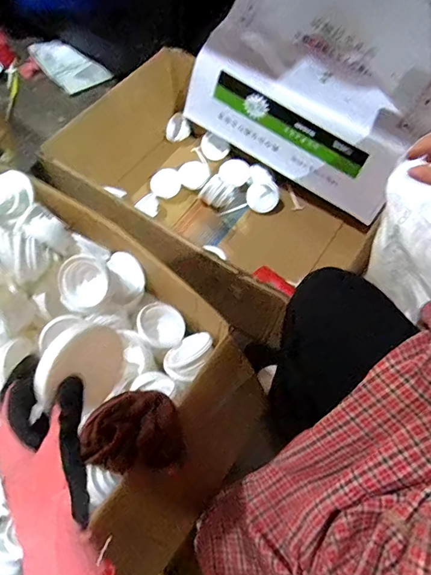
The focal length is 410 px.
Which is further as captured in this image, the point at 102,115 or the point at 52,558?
the point at 102,115

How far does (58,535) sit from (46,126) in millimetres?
1296

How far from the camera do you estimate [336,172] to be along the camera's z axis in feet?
3.178

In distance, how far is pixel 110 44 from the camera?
1.250 m

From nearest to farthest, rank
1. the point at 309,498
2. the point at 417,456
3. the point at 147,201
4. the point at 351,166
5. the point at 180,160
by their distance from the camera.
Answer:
the point at 417,456 → the point at 309,498 → the point at 351,166 → the point at 147,201 → the point at 180,160

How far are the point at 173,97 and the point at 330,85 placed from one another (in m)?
0.429

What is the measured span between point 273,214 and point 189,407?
0.674 m

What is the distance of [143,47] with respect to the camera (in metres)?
1.217

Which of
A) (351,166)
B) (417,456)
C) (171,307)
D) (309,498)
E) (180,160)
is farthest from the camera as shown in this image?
(180,160)

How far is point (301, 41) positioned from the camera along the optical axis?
922mm

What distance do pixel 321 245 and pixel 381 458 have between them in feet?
2.415

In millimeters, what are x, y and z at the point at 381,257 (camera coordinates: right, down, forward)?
(284, -52, 702)

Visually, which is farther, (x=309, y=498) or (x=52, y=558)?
(x=309, y=498)

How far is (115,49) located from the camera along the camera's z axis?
4.081ft

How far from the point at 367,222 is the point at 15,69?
1239mm

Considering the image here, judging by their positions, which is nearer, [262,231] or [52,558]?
[52,558]

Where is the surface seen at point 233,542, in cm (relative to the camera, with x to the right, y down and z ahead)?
(2.3, 32.5, 52.3)

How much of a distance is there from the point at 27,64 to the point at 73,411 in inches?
56.43

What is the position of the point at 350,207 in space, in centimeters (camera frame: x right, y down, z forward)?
(33.0, -19.7, 100.7)

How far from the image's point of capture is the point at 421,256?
596mm

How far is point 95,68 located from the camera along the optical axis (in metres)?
1.342

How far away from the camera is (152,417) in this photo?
1.677 ft

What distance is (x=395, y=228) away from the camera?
0.638m
